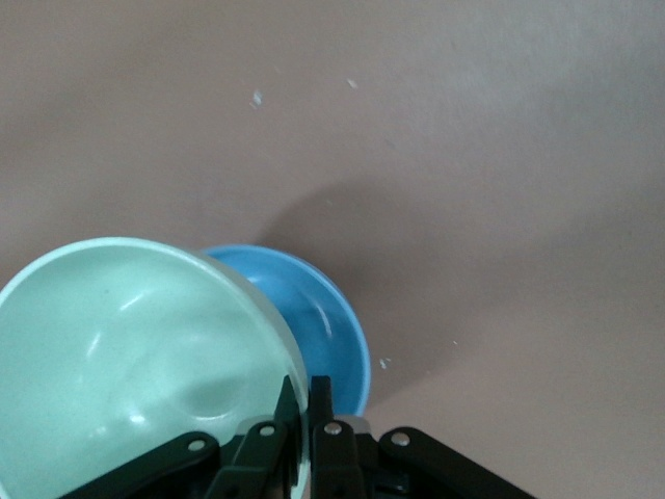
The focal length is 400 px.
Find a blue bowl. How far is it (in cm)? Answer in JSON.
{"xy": [324, 324], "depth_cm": 22.9}
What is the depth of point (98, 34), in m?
0.251
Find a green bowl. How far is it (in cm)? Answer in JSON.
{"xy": [137, 343], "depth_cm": 17.1}
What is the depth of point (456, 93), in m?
0.228
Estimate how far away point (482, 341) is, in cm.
25.0
